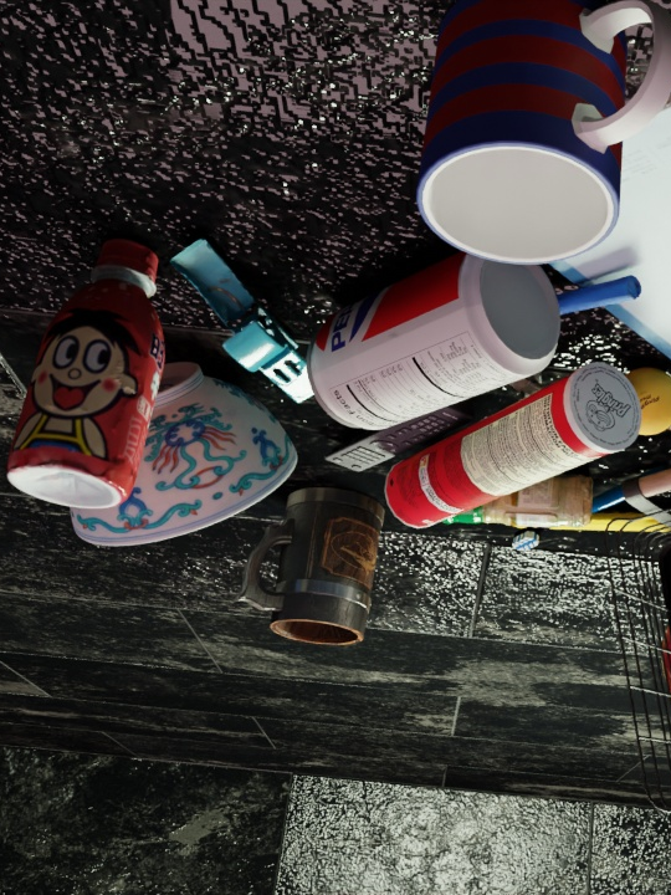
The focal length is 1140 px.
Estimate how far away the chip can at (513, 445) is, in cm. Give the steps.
Edges: (391, 512), (635, 390)
Physical size across the line of sight ≈ 17.2 cm
Size in the image = sqrt((635 - 391)^2 + (512 - 390)^2) = 273 px
Distance from the camera = focal length * physical size / size in the image = 1140 * 17.2 / 273 = 71.8 cm
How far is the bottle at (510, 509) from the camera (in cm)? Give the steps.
Edges: (444, 521), (590, 518)
Physical size across the line of sight ≈ 10.7 cm
Size in the image = sqrt((590 - 444)^2 + (521 - 518)^2) = 146 px
Distance from the camera = focal length * physical size / size in the image = 1140 * 10.7 / 146 = 83.5 cm
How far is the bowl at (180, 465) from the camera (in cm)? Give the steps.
Edges: (196, 364), (82, 540)
Physical size across the line of sight ≈ 13.1 cm
Size in the image = sqrt((196 - 82)^2 + (540 - 364)^2) = 210 px
Distance from the camera = focal length * physical size / size in the image = 1140 * 13.1 / 210 = 71.1 cm
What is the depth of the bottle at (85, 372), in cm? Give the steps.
Edges: (133, 241), (62, 506)
Physical size across the line of sight ≈ 14.0 cm
Size in the image = sqrt((133 - 62)^2 + (506 - 241)^2) = 274 px
Distance from the camera = focal length * physical size / size in the image = 1140 * 14.0 / 274 = 58.2 cm
